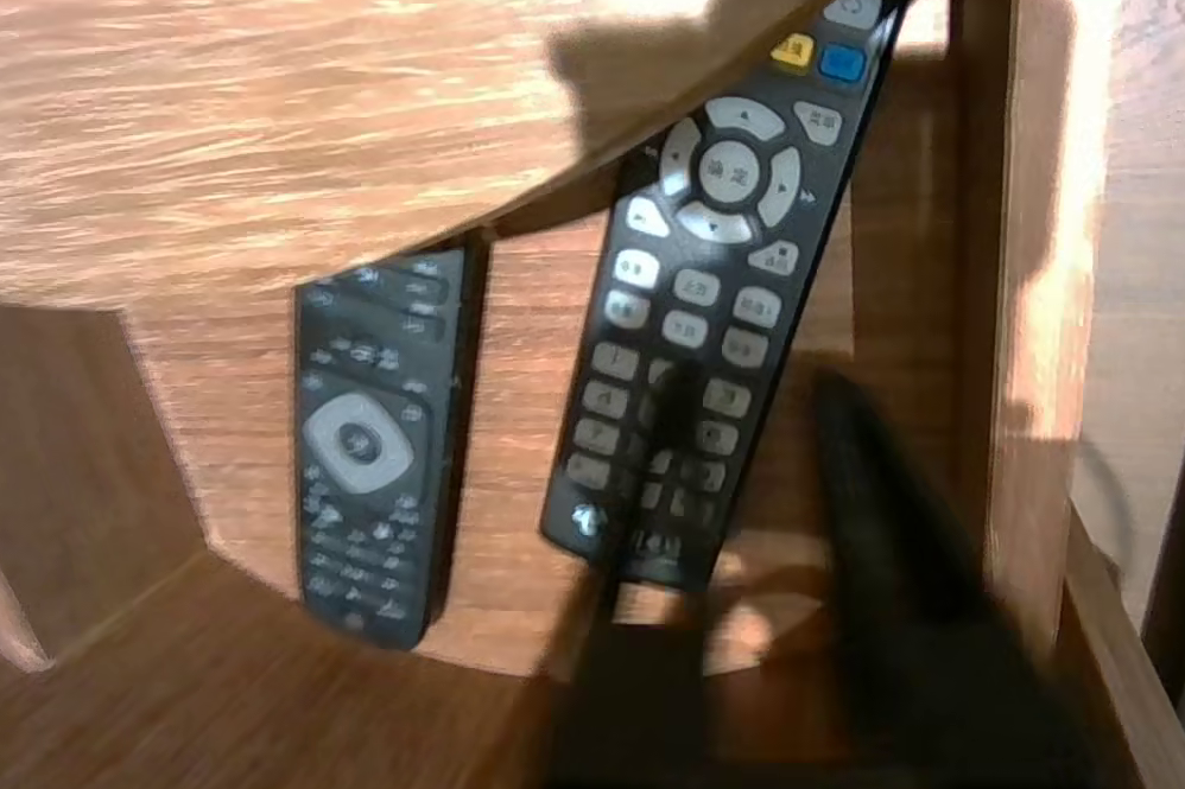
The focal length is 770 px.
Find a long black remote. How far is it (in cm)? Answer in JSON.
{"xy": [387, 317], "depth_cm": 19.8}
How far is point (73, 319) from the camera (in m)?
0.23
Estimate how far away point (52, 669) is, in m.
0.22
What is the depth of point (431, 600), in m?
0.23
